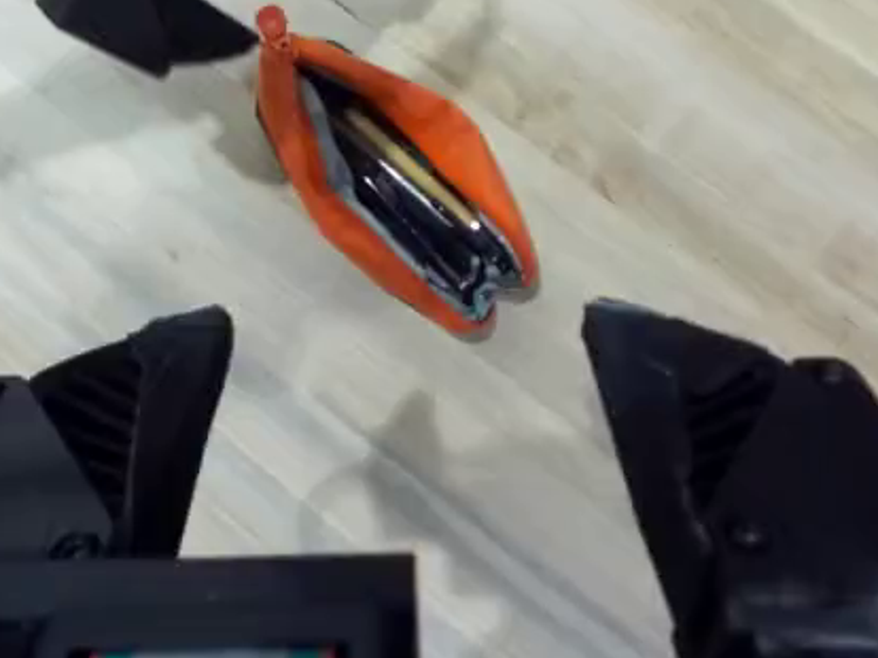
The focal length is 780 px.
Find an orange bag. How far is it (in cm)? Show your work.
Position in the image: (410, 109)
Opposite edges: (320, 232), (441, 98)
Apparent size = √((441 - 320)² + (232 - 98)²) = 181 px
Actual size ≈ 11.4 cm
Depth = focal length · actual size / apparent size = 780 · 11.4 / 181 = 49.1 cm
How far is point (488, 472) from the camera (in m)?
0.504
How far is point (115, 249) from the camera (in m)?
0.535
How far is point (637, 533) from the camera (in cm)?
49.6
